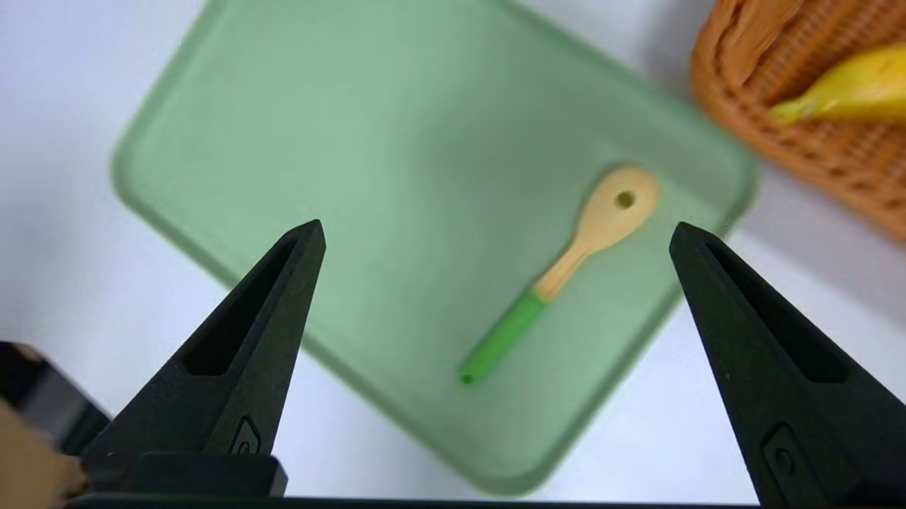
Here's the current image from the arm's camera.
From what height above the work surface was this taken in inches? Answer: 11.9 inches.
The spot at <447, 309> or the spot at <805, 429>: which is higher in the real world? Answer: The spot at <805, 429>.
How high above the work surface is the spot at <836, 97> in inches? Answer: 1.5 inches.
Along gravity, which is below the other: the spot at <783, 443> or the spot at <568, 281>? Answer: The spot at <568, 281>.
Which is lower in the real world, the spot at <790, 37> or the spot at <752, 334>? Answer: The spot at <790, 37>.
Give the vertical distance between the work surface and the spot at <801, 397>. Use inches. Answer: 8.8 inches.
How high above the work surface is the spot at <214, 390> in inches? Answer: 9.4 inches.
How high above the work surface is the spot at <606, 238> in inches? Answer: 0.6 inches.
